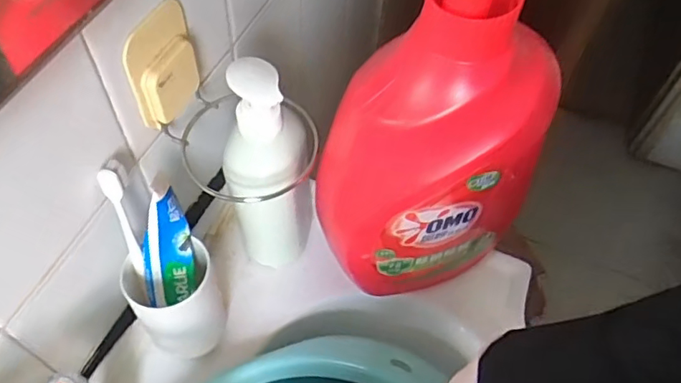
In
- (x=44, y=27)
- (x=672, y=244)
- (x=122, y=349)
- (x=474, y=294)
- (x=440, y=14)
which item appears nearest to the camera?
(x=440, y=14)

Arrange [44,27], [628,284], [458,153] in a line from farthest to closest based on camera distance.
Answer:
[628,284], [44,27], [458,153]

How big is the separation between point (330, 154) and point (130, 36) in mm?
171

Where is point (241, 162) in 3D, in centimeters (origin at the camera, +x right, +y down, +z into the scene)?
(-7.9, -2.3, 43.2)

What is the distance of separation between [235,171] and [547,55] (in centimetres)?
23.8

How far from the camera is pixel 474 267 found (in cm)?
54.4

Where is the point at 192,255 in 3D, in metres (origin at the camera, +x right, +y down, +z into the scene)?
(-0.124, 0.053, 0.448)

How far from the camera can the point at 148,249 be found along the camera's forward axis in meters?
0.43

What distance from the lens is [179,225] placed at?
17.00 inches

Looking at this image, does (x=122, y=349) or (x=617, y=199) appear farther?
(x=617, y=199)

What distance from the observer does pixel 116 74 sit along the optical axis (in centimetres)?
36.1

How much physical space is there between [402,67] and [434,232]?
142mm

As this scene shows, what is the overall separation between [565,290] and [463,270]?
978mm

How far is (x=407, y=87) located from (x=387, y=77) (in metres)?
0.02

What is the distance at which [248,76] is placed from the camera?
1.282 feet

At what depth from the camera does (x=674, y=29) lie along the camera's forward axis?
1.40 meters

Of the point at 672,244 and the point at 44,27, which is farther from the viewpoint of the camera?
the point at 672,244

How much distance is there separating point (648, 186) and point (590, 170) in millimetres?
154

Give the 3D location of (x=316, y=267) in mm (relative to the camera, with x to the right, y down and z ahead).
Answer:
(-25, 75, 547)

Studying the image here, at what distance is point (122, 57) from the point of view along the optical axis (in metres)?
0.36

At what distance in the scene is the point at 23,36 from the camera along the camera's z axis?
423 millimetres

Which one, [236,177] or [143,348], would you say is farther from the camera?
[143,348]

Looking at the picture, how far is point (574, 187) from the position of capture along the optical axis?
1.77 meters
